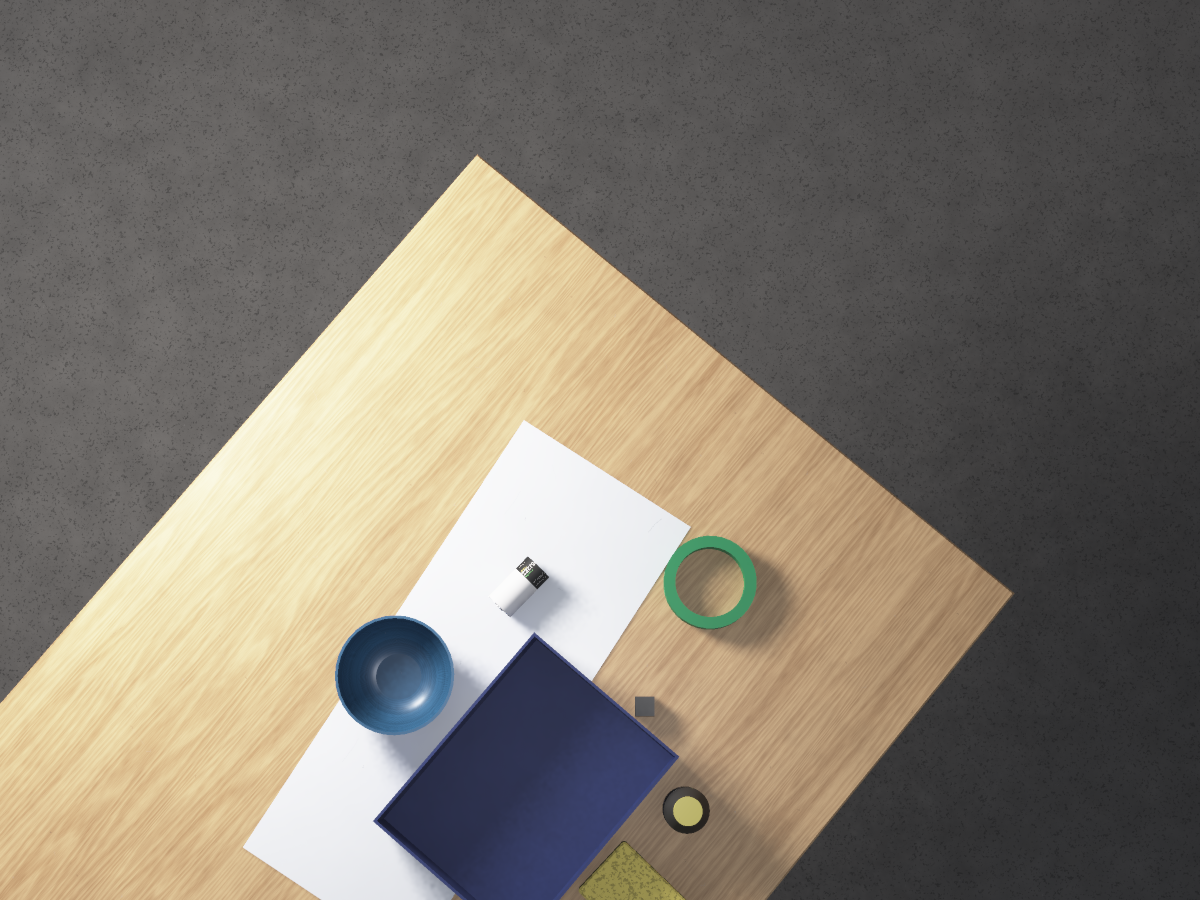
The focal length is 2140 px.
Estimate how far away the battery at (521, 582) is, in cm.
229.0
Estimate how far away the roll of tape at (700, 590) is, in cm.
232.4
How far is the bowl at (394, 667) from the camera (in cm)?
228.4
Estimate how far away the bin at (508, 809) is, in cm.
227.8
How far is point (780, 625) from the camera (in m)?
2.33
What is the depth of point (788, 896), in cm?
322.4
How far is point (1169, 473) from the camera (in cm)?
331.2
